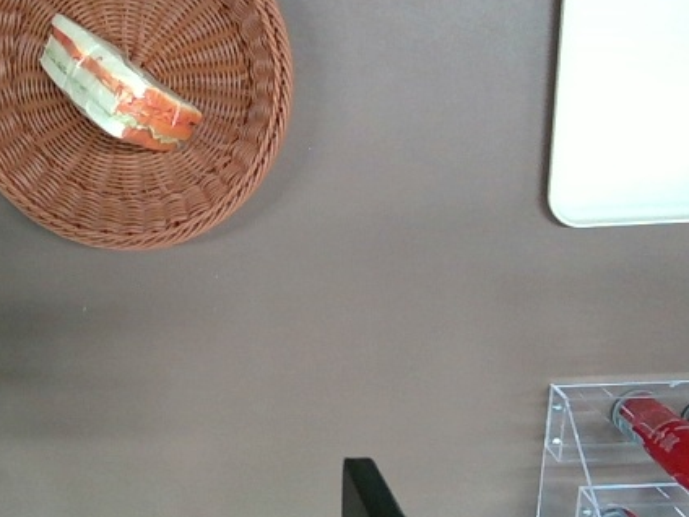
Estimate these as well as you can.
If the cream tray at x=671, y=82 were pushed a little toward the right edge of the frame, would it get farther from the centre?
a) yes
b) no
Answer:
a
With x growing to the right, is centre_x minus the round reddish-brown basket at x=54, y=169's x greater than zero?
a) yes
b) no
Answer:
a
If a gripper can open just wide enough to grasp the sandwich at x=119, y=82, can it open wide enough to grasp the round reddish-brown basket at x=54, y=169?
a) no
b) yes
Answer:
a
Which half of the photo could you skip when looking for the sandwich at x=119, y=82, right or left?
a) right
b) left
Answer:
a
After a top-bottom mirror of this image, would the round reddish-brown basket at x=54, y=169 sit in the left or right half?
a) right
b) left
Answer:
b
